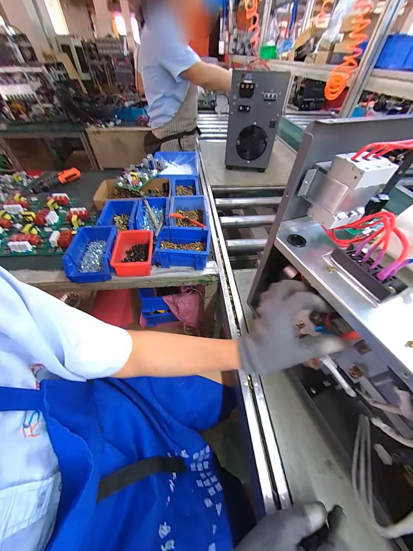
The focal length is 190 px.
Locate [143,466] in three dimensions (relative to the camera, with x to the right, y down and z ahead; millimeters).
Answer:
(-109, 332, 338)

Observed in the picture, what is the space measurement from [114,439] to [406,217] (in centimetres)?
56.0

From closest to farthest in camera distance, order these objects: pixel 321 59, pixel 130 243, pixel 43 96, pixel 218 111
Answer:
pixel 130 243 → pixel 321 59 → pixel 43 96 → pixel 218 111

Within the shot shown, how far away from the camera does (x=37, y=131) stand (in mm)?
1577

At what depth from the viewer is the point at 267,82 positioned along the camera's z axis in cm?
78.2

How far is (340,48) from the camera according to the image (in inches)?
37.55

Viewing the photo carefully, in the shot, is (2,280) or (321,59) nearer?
(2,280)

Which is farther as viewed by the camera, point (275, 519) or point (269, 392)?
point (269, 392)

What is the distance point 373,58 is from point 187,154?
0.80 metres

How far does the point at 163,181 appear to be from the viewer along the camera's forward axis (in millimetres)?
800

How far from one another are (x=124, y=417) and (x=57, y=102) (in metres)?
2.35

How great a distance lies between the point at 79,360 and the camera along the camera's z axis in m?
0.25

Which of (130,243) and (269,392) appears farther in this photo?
(130,243)

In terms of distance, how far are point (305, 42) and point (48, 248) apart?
5.620ft

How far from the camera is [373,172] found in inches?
8.35

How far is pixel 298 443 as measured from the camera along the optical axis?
13.27 inches

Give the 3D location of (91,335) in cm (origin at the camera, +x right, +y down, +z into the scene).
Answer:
(-15.9, 8.3, 26.9)

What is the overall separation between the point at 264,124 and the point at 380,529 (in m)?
1.21

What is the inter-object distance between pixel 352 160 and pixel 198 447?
59.4cm

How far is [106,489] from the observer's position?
29.4 cm

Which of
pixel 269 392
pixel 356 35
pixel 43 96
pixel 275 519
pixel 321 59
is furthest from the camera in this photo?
pixel 43 96

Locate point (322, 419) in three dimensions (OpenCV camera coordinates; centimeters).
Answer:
(20.1, 25.0, 33.8)

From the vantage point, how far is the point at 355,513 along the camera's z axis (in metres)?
0.28
